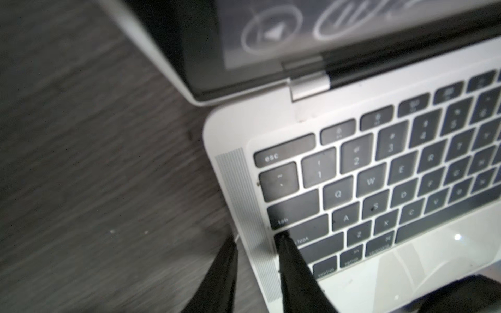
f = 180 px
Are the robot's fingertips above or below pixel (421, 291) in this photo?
In the photo, the robot's fingertips are above pixel (421, 291).
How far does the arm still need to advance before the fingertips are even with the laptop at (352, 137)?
Around 0.007 metres to go.
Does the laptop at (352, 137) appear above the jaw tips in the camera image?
Yep.
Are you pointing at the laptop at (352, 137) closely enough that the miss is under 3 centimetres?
Nope.
